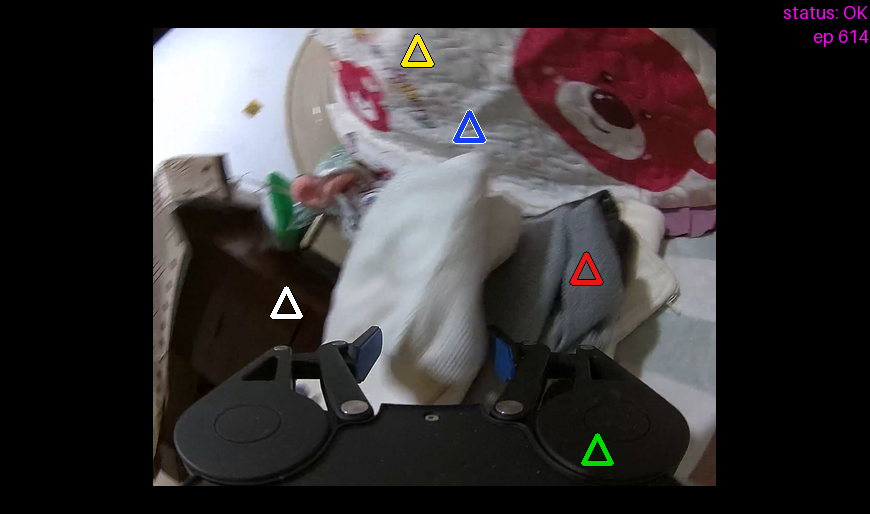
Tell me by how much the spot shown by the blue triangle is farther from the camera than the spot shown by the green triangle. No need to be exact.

Just about 34 cm.

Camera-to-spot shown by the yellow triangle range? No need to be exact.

Looks like 26 cm.

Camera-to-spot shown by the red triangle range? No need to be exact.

15 cm from the camera.

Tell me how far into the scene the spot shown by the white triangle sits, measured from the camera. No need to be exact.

About 49 cm.

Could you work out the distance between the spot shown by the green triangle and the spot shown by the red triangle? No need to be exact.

Around 14 cm.

